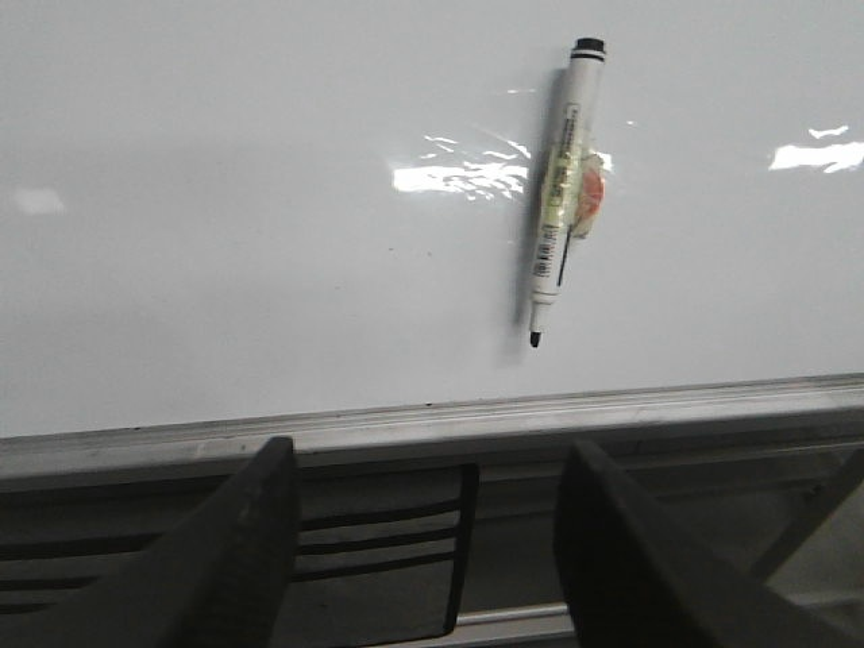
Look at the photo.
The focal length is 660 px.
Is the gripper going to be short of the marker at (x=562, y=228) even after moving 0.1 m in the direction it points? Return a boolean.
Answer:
True
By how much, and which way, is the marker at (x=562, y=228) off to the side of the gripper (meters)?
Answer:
0.060 m to the right or so.
